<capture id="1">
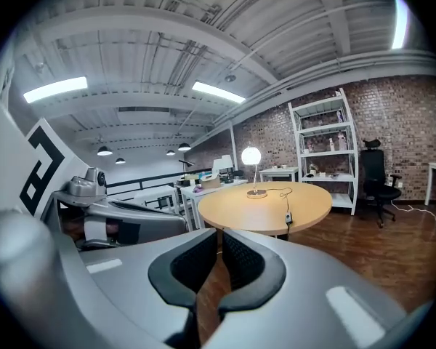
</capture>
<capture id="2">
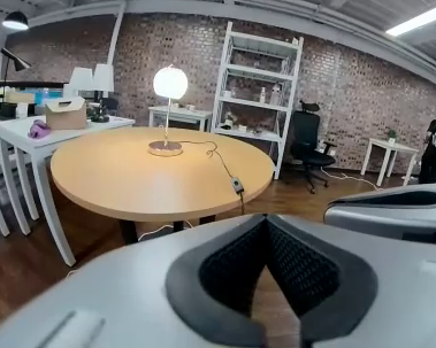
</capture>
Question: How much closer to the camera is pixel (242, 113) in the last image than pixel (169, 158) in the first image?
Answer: 2.70 m

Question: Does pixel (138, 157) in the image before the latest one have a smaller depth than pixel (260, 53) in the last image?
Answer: No

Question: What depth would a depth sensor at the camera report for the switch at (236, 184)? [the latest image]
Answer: 0.55 m

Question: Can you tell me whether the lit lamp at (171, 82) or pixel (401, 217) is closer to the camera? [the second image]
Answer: Pixel (401, 217)

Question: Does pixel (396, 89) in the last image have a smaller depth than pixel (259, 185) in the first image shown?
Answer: No

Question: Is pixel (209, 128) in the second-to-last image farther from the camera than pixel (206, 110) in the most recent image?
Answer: Yes

